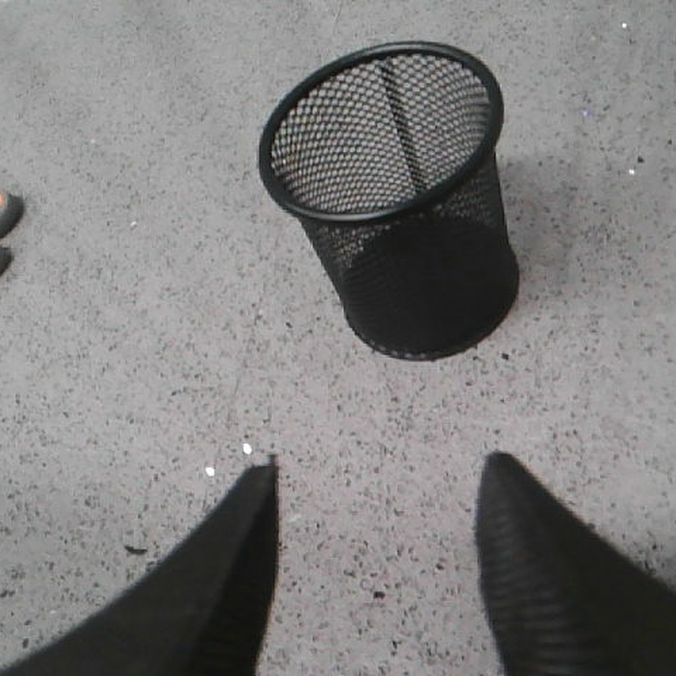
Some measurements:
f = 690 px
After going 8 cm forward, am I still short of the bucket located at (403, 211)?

Yes.

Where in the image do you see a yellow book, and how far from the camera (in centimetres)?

I can't see the yellow book here.

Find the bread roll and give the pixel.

I don't see the bread roll anywhere in the frame.

